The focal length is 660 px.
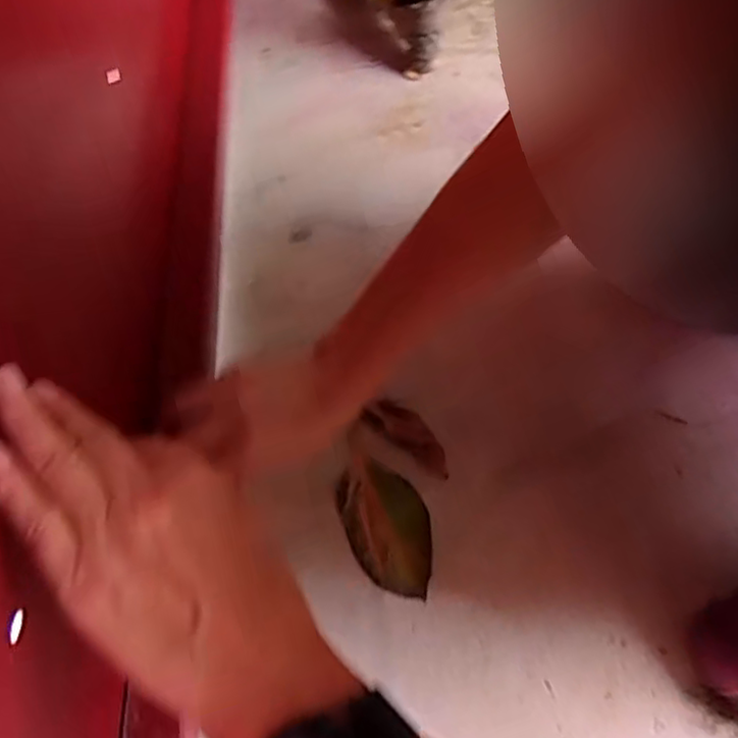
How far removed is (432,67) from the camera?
77.3 centimetres

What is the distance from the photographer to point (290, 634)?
0.823 feet

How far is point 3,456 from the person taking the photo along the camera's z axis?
25.8 cm

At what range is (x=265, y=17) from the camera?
32.03 inches

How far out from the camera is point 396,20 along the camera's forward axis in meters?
0.739

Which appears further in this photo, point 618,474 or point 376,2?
point 376,2

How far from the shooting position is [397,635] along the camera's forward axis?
49.4cm

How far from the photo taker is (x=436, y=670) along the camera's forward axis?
48.5cm

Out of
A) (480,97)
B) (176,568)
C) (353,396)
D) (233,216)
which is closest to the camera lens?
(176,568)

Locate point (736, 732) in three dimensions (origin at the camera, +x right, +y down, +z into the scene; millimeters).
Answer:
(260, 257, 481)

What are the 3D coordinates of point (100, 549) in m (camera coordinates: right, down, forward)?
(-0.097, 0.065, 0.242)

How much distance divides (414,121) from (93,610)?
2.129ft

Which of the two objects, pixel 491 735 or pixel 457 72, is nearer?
pixel 491 735

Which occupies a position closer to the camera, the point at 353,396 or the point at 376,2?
the point at 353,396

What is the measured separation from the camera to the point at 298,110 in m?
0.756

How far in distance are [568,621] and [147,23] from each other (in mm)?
917

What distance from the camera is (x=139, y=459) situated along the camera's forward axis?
267 millimetres

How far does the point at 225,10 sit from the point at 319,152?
32.9 cm

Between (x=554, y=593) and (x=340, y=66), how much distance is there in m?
0.634

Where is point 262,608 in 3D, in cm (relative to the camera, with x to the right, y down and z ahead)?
(-4.0, 8.9, 25.2)

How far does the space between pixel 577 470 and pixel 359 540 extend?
0.197 m

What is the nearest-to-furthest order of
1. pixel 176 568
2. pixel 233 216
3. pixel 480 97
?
1. pixel 176 568
2. pixel 233 216
3. pixel 480 97

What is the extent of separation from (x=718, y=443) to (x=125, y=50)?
3.006 ft
